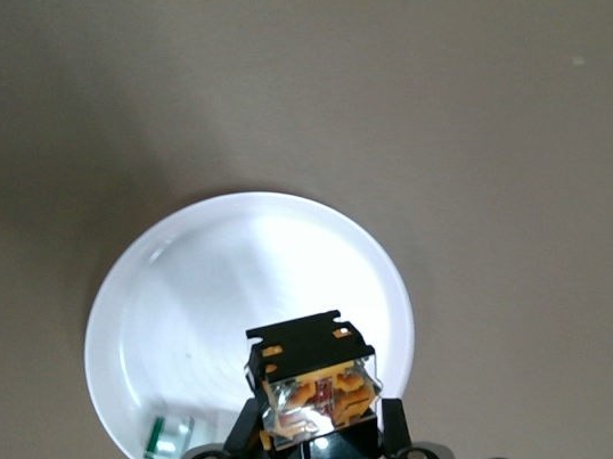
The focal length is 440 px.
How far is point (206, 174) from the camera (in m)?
0.25
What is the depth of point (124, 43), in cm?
22.5
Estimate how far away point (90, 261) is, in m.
0.24
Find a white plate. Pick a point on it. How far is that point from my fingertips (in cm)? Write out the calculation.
Where the fingertips would meet: at (323, 420), depth ≈ 16.4 cm
White plate: at (234, 263), depth ≈ 25.4 cm
Forward = object depth − fingertip depth = 25.4 − 16.4 = 9.0 cm
Right of the fingertips ≈ -5.7 cm
Down from the fingertips ≈ -5.8 cm
Distance = √(forward² + right² + down²) = √(9.0² + (-5.7)² + (-5.8)²) = 12.1 cm
